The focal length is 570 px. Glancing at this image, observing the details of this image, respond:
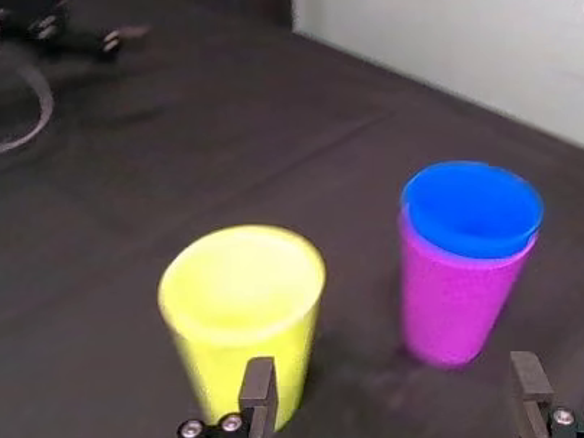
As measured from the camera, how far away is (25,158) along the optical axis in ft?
1.529

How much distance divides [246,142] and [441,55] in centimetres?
49.9

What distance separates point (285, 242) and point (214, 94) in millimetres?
334

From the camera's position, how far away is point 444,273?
253 mm

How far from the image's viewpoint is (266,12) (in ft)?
3.066

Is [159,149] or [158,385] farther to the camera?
[159,149]

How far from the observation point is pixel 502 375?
0.293m

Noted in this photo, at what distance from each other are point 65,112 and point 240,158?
17.7 cm

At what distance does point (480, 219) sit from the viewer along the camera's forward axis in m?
0.295

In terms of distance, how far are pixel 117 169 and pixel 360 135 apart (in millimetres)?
201

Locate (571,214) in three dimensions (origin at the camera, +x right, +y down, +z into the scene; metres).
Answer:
(0.207, -0.003, 0.401)

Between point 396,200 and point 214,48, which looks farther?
point 214,48

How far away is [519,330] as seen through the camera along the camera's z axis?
0.317 meters

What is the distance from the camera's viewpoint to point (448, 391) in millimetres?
287

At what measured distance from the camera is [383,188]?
16.91 inches

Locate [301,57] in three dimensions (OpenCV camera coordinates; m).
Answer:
(0.011, -0.180, 0.630)

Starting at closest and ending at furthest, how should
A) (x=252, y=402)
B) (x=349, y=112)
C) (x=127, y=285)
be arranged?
(x=252, y=402)
(x=127, y=285)
(x=349, y=112)

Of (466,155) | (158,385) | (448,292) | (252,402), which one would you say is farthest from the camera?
(466,155)

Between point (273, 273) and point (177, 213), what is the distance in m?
0.165

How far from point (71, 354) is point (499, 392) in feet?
0.730

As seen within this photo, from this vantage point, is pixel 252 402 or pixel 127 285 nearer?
pixel 252 402

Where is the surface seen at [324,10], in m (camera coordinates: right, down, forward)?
(0.059, -0.376, 1.012)

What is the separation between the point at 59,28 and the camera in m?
0.418
